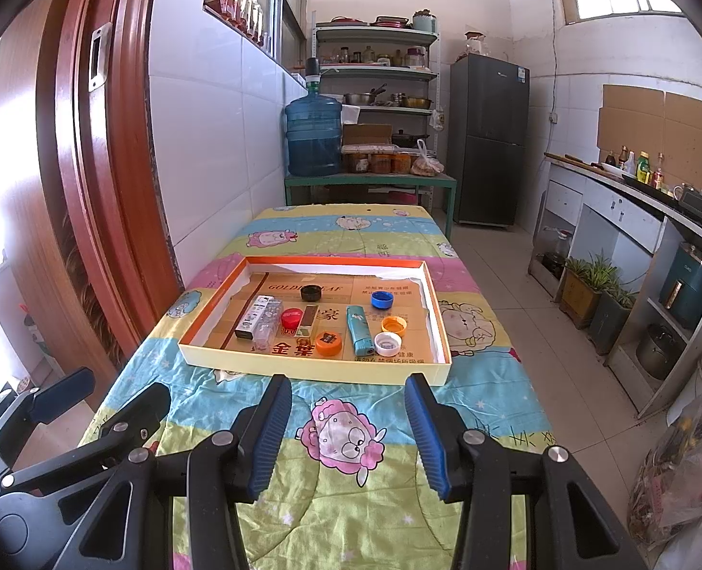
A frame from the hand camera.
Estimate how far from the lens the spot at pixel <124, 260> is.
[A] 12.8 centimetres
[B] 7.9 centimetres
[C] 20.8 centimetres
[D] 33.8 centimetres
[D] 33.8 centimetres
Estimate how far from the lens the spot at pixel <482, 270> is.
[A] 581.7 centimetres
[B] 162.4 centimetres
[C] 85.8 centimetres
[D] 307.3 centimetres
[B] 162.4 centimetres
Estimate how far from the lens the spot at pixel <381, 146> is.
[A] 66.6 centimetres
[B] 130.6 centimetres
[B] 130.6 centimetres
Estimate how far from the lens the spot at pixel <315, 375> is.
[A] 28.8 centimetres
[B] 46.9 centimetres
[A] 28.8 centimetres
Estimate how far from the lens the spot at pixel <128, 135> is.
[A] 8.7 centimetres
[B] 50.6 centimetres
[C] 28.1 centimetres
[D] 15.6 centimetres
[C] 28.1 centimetres
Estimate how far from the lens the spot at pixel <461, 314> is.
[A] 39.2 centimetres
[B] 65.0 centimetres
[A] 39.2 centimetres
